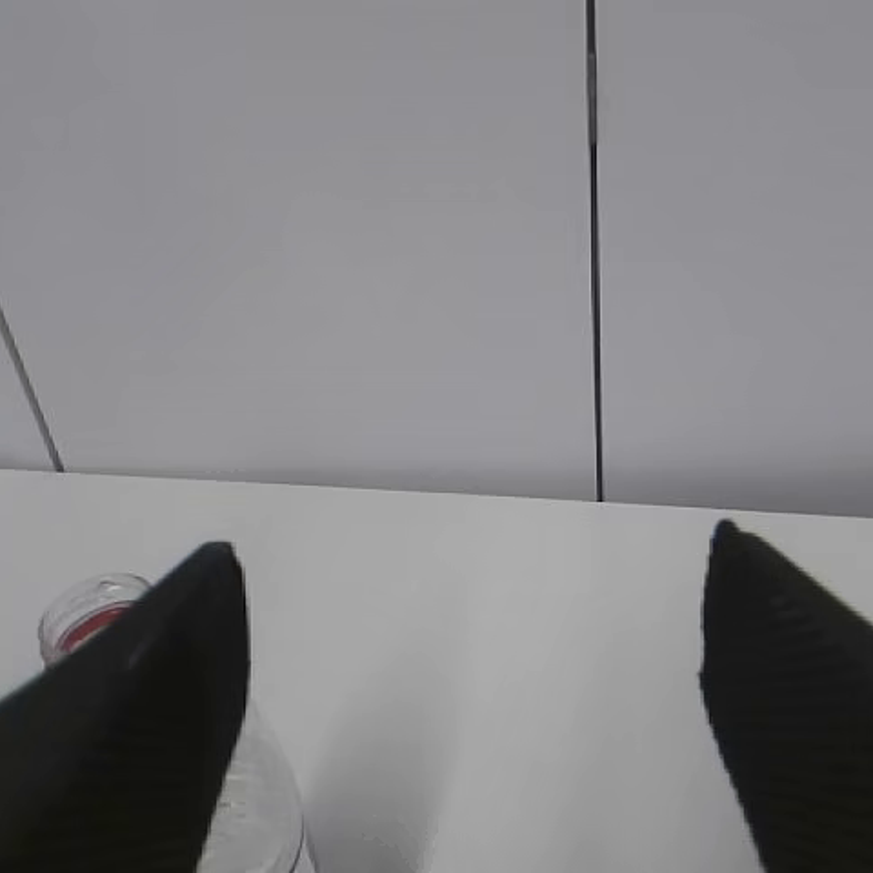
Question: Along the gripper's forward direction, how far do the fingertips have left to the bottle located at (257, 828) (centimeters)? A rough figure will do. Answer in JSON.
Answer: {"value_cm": 9}

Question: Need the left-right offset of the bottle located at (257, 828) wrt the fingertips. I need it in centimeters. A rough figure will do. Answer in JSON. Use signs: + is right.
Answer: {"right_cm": -6}

